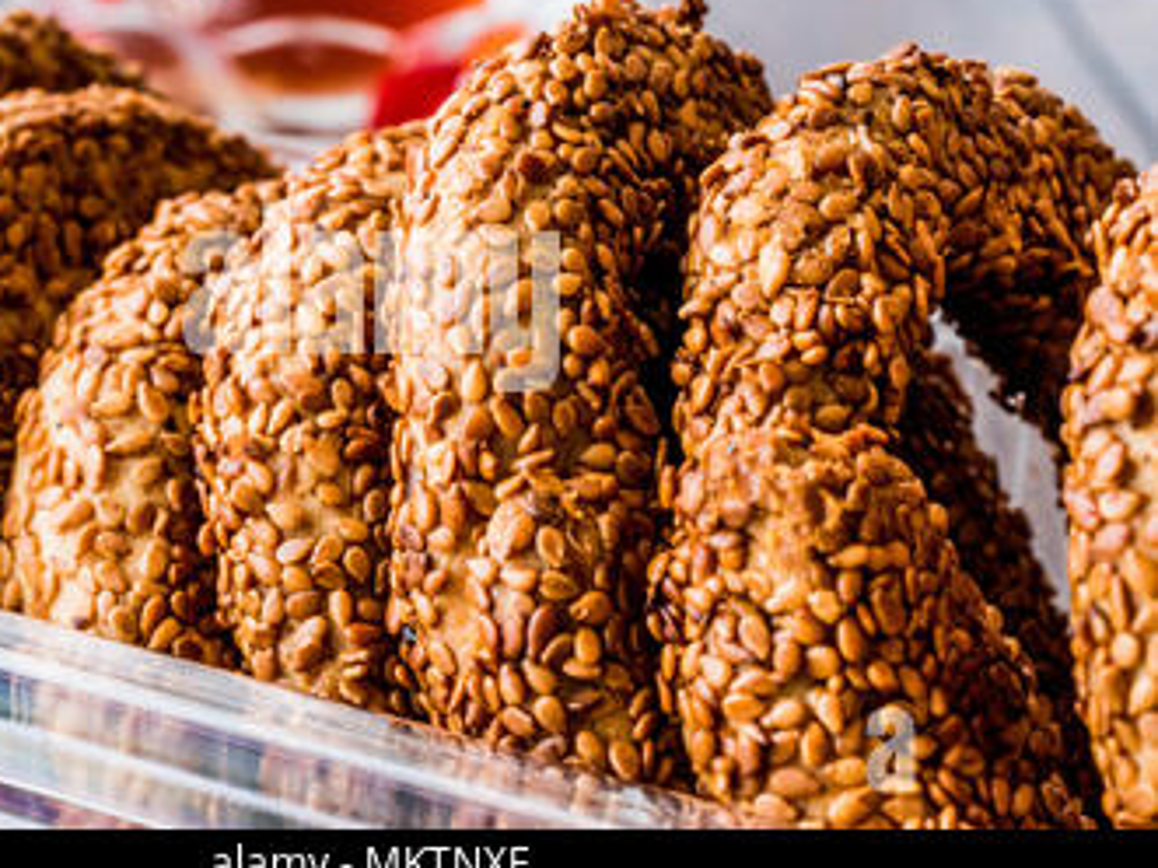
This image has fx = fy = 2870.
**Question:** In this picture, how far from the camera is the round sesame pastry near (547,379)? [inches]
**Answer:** About 9.5 inches.

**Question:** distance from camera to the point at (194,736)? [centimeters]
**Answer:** About 24.1 centimeters.

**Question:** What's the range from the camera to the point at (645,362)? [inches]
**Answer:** About 9.7 inches.

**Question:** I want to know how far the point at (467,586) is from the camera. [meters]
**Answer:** About 0.242 meters.

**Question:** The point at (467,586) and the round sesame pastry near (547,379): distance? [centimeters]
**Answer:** About 1.9 centimeters.

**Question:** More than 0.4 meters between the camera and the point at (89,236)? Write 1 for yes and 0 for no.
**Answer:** 0

